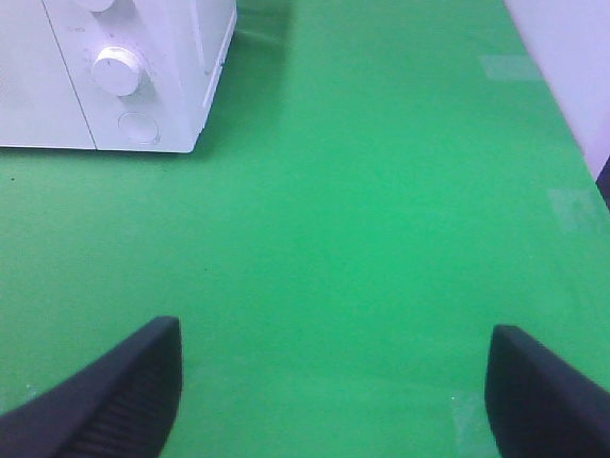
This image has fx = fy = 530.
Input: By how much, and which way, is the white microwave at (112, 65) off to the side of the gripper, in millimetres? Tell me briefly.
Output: About 174 mm to the left, I think.
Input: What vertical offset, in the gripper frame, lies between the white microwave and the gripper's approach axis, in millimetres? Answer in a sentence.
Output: Offset is 34 mm up.
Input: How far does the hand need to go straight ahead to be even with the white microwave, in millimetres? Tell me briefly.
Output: About 342 mm along the axis.
